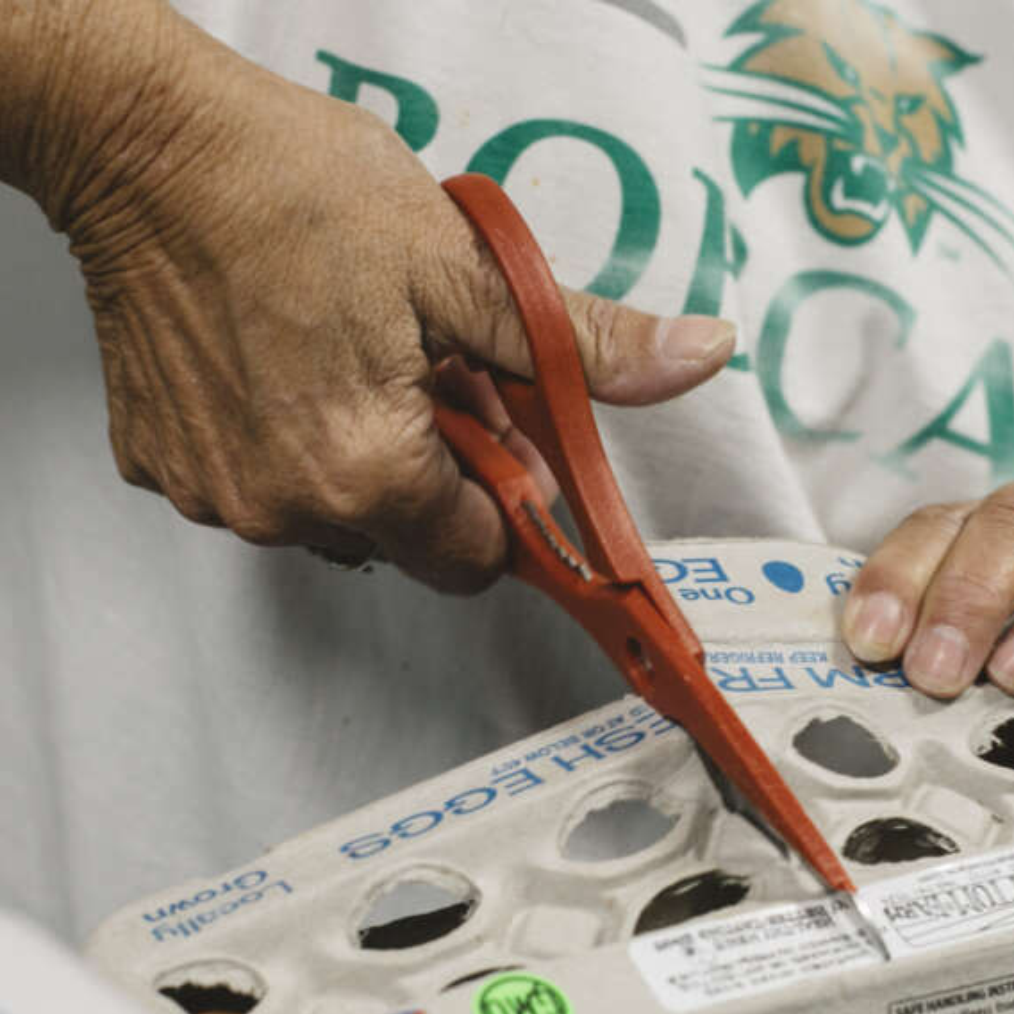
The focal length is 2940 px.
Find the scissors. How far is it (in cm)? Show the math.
Position in the image: (604, 534)
Opposite edges: (448, 181), (848, 893)
Apparent span = sqrt((848 - 448)**2 + (893 - 181)**2) = 817 px
Real span ~ 21.0 cm
Depth = focal length * real span / apparent span = 2940 * 21.0 / 817 = 75.6 cm
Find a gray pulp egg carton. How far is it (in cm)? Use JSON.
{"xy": [704, 927], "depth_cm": 66.9}
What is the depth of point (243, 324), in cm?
77.9
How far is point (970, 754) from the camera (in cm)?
76.7
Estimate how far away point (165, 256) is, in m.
0.78
